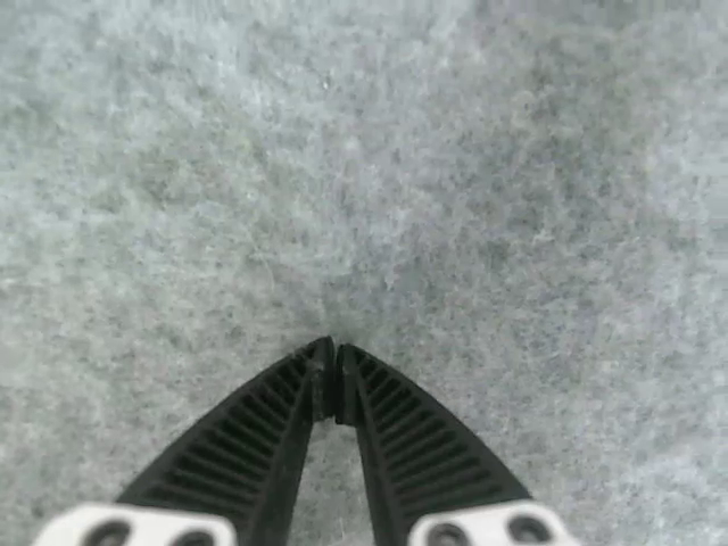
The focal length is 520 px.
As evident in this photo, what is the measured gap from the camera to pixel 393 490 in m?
0.082

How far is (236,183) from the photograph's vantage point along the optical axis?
11.4 centimetres

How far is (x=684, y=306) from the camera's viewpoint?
0.129 meters

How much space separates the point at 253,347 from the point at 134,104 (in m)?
0.059

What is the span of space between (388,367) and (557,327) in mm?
47

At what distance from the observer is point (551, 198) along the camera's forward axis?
0.122 m

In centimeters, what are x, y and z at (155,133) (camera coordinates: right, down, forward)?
(-4.3, -2.9, 11.0)

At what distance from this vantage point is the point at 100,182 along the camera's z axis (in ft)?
0.363

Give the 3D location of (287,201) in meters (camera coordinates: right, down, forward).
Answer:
(-0.016, -0.015, 0.115)

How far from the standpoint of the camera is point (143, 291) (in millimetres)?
115

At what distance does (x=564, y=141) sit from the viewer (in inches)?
4.73

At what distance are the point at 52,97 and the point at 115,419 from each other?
71mm

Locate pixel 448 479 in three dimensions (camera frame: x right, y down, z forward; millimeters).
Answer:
(15, 34, 83)

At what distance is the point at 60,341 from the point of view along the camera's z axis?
0.115 meters

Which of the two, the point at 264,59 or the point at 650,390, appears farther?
the point at 650,390

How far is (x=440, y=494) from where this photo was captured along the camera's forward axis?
0.081 m

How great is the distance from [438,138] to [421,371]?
5.6cm

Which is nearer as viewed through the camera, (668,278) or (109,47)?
(109,47)

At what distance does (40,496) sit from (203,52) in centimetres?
10.7
